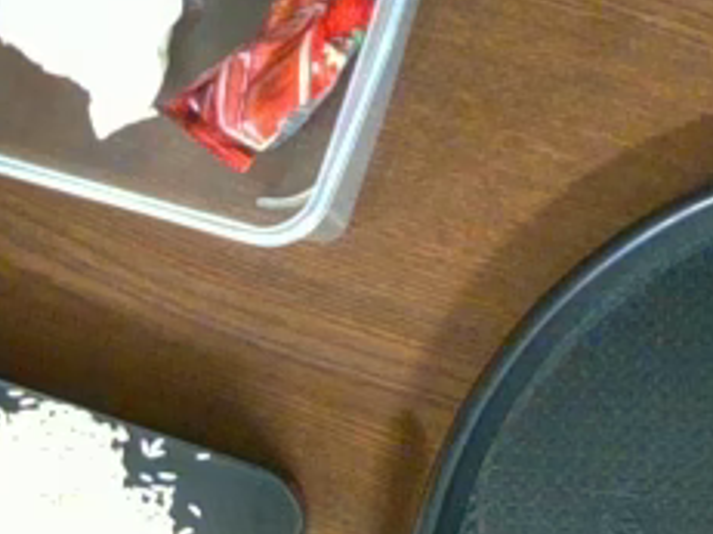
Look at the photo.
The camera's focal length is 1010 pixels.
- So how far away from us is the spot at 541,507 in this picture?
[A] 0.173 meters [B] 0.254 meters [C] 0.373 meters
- [C]
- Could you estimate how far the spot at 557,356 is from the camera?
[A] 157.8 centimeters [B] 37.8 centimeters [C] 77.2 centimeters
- [B]
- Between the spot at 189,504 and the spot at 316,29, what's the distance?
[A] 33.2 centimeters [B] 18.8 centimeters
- [B]
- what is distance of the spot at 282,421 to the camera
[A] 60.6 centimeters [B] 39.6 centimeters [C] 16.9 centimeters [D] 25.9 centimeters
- [B]
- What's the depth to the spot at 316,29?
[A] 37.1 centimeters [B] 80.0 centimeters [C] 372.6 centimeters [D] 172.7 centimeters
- [A]
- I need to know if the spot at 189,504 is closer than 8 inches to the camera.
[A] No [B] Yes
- [A]
